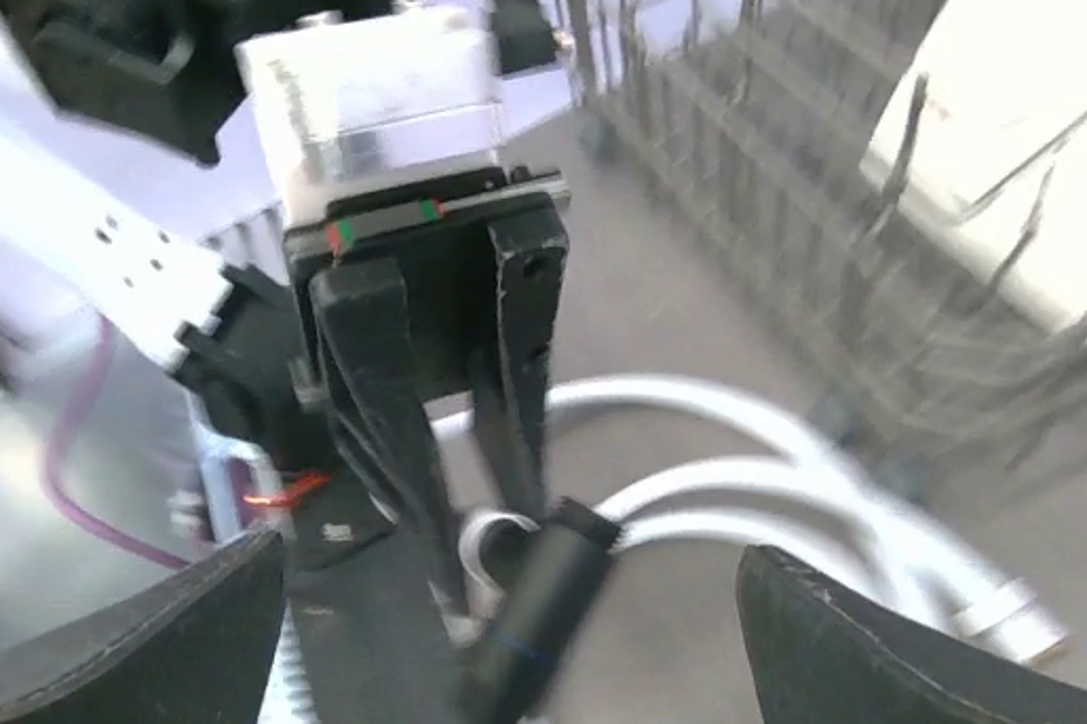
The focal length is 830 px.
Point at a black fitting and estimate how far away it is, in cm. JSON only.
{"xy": [511, 663], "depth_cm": 20.0}
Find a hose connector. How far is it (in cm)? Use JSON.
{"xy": [1009, 621], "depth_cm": 39.2}
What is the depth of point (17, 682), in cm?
8.2
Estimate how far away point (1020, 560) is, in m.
0.421
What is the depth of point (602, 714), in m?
0.436
